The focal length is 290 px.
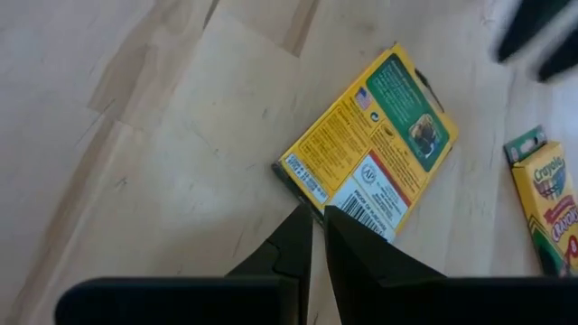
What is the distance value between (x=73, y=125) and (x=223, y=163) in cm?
5.1

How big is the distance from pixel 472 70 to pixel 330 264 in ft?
0.648

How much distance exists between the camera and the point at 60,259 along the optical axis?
89 mm

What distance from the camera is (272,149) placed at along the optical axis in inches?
5.07

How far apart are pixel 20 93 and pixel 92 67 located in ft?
0.072

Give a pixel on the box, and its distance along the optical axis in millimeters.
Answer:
(370,149), 143 millimeters

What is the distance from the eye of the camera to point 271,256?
67 mm

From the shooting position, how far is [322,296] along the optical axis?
13.1cm

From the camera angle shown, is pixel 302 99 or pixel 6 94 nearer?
pixel 6 94

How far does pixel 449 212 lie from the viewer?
18.1 centimetres

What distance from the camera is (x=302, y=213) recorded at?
97 millimetres

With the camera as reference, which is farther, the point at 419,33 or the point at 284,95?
the point at 419,33

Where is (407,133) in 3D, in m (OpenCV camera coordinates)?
(0.062, -0.017, 0.156)

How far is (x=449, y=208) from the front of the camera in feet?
0.595

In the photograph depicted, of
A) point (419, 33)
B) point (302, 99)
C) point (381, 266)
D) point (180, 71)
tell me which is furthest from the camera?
point (419, 33)

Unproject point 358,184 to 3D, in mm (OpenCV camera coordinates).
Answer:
(31, 9, 136)

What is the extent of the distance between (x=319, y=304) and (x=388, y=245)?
0.072 m

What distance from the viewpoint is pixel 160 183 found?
106 millimetres
